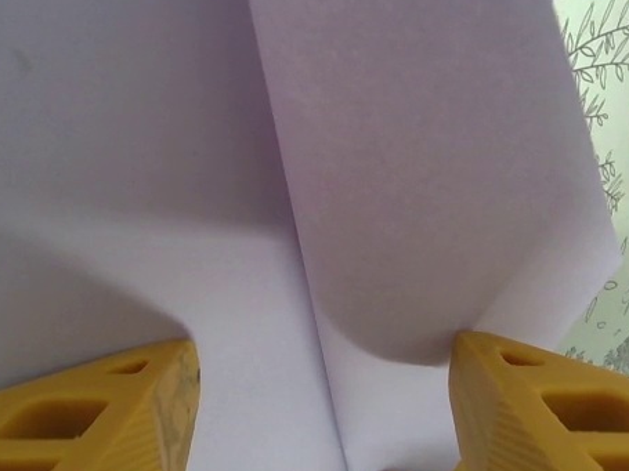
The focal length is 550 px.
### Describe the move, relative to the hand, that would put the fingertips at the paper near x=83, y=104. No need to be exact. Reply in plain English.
To get to the paper near x=83, y=104: 3 centimeters to the left, 5 centimeters up and 1 centimeter back.

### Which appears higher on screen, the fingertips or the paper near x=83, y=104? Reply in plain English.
In the photo, the paper near x=83, y=104 appears higher than the fingertips.

